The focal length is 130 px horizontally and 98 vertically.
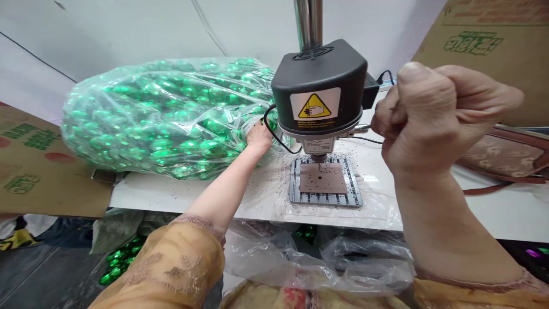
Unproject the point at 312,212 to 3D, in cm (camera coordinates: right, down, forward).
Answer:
(9.9, 19.2, 33.4)

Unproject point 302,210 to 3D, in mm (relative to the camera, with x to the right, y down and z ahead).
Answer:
(77, 189, 344)

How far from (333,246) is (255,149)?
37.8 cm

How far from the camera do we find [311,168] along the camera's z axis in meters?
0.39

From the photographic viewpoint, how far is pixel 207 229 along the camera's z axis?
208mm

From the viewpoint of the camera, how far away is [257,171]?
47.2 cm

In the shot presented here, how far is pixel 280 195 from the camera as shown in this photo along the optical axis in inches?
15.30

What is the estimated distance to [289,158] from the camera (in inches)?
18.31

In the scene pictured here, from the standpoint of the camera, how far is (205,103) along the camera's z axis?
0.40 metres

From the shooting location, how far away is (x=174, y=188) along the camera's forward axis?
54.2 cm

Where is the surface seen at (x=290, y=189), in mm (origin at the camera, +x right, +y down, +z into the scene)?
(51, 130, 373)

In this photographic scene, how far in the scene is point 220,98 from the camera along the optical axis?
44.3 cm

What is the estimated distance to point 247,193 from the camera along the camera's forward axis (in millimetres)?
421

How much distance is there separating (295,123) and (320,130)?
0.03 meters

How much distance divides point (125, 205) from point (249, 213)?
0.55 metres
